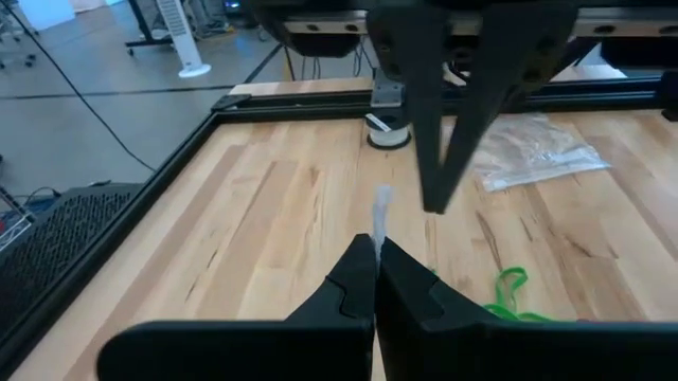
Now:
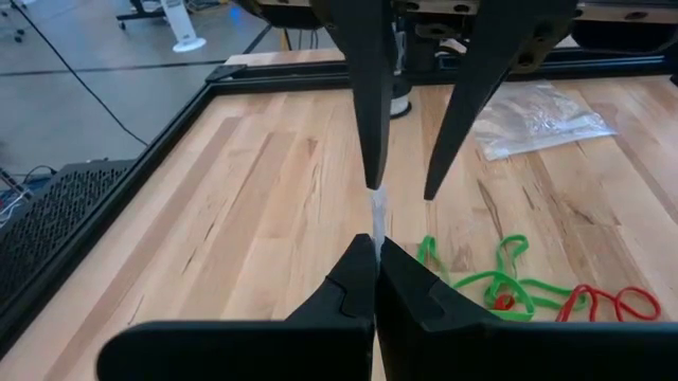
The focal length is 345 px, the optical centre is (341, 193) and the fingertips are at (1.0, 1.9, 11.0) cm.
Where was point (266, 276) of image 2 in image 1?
[267, 307]
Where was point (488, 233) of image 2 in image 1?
[487, 265]
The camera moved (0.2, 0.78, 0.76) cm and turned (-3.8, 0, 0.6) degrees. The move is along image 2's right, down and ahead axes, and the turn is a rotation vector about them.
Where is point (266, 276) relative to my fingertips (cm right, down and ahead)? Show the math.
Same point in image 1: (267, 307)
Lens distortion: small
With the camera's turn undone = (267, 307) rotated by (3.8, 0, -0.6) degrees = (269, 283)
Disparity in y = 283 - 276 = 7 px, too small to triangulate
Estimated depth: about 32.0 cm
Right of the camera = (x - centre x) * depth / focal length = (266 - 341) * 32.0 / 345 = -7.0 cm
Down from the camera = (y - centre y) * depth / focal length = (276 - 193) * 32.0 / 345 = 7.7 cm
From the fingertips = (right, down, depth) - fingertips = (-7.0, 7.7, 32.0) - (1.0, 1.9, 11.0) = (-8.0, 5.8, 21.0) cm
Would the fingertips close on that exact spot? no
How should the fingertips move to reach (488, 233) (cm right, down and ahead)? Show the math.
Same point in image 1: (487, 265)
Lens distortion: small
With the camera's turn undone = (487, 265) rotated by (3.8, 0, -0.6) degrees = (486, 240)
Disparity in y = 240 - 233 = 7 px, too small to triangulate
Estimated depth: about 32.6 cm
Right of the camera = (x - centre x) * depth / focal length = (488 - 341) * 32.6 / 345 = 13.9 cm
Down from the camera = (y - centre y) * depth / focal length = (233 - 193) * 32.6 / 345 = 3.8 cm
From the fingertips = (right, down, depth) - fingertips = (13.9, 3.8, 32.6) - (1.0, 1.9, 11.0) = (12.9, 1.9, 21.6) cm
Would the fingertips close on that exact spot? no
